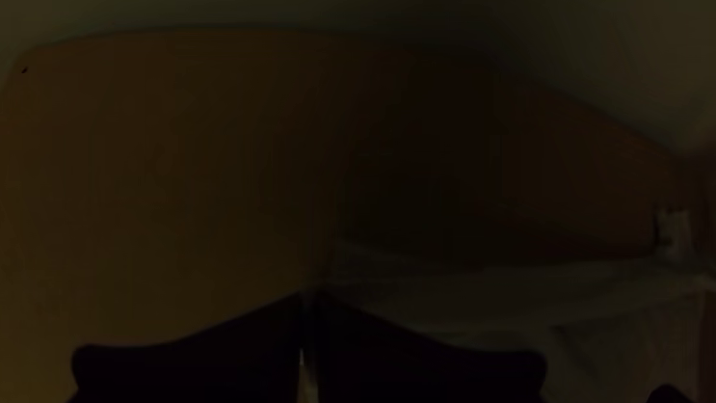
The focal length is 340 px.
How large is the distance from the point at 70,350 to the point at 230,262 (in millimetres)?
111

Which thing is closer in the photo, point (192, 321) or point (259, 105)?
point (192, 321)

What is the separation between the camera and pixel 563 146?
0.26 m

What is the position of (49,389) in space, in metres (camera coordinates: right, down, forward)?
(-0.169, 0.107, 0.102)

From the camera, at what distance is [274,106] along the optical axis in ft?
0.65

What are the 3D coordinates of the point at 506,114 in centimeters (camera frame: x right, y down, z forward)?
(12.6, -7.3, 25.3)

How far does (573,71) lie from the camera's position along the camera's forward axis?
302mm

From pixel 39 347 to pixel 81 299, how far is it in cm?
4.7

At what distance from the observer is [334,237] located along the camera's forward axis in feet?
0.59

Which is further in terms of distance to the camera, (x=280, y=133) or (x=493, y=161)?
(x=493, y=161)

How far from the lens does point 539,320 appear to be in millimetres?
181

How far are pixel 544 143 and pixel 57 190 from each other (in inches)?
14.50

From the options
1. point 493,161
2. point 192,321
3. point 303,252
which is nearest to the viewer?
point 192,321

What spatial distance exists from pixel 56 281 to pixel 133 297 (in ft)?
0.18

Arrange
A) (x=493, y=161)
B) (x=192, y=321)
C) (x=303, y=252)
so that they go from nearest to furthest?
(x=192, y=321) → (x=303, y=252) → (x=493, y=161)

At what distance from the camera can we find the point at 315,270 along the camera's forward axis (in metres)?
0.17

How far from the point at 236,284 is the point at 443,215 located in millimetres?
127

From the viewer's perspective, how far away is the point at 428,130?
0.729 feet

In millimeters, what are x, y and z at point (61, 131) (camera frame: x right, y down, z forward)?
(-197, -51, 155)

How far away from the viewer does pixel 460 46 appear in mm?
279

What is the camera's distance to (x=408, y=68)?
24.0cm

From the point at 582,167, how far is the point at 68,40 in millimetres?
478

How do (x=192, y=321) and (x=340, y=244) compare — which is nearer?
(x=192, y=321)
